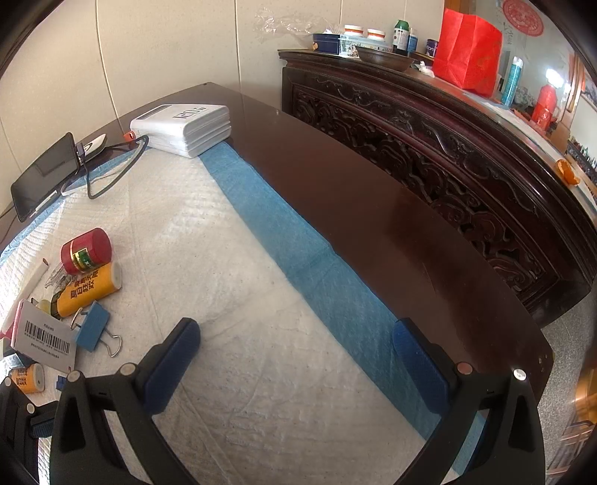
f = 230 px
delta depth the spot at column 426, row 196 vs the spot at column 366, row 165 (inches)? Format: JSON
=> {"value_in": 7.9}
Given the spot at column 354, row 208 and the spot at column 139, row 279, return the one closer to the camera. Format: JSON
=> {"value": "spot at column 139, row 279"}
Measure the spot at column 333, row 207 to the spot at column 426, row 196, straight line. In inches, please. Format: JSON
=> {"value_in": 13.5}
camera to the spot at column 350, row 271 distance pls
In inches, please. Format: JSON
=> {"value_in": 5.2}
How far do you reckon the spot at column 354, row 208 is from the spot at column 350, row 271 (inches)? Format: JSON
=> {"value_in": 2.2}
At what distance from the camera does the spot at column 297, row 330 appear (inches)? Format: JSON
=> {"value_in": 4.4}
